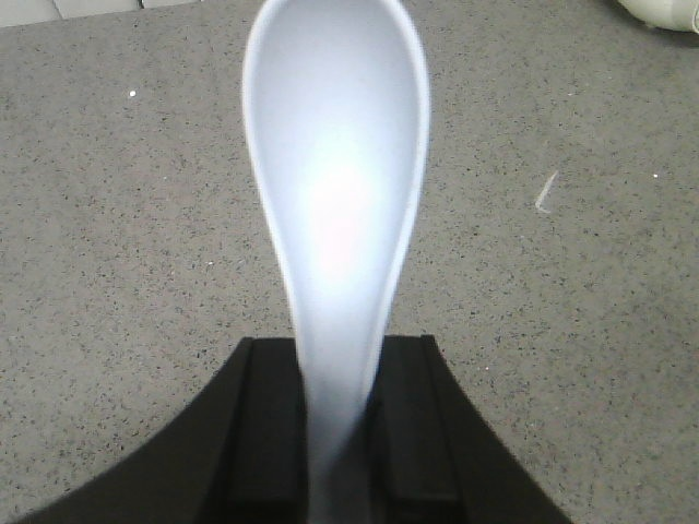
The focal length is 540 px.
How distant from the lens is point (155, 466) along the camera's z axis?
0.07 metres

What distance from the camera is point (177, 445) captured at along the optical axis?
75mm

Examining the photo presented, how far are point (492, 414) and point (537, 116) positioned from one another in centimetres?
28.5

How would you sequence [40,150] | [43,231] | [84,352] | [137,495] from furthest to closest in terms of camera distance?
[40,150] → [43,231] → [84,352] → [137,495]

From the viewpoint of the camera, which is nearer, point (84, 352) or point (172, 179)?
point (84, 352)

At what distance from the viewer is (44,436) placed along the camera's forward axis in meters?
0.36

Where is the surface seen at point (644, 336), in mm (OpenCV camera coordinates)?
(226, 71, 397)

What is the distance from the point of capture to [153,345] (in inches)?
15.35

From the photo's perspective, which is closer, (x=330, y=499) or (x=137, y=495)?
(x=137, y=495)

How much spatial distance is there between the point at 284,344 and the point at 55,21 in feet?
1.92

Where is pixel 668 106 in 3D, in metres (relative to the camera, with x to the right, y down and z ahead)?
(0.316, -0.127, 0.513)

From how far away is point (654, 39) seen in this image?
560 mm

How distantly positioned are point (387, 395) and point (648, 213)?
0.44 meters

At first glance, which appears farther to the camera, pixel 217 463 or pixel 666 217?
pixel 666 217

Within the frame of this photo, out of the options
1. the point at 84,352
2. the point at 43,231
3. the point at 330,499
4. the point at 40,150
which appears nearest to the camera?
the point at 330,499

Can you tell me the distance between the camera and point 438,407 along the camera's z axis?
8.8 centimetres

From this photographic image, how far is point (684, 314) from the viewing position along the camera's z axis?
0.41 m

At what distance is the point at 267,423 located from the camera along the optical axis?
8.6 cm

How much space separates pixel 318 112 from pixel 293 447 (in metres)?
0.06

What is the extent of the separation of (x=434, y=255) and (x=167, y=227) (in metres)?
0.22

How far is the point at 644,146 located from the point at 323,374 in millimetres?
493

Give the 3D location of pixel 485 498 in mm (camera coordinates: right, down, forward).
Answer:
(19, 32, 68)

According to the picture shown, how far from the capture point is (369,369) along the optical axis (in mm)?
99
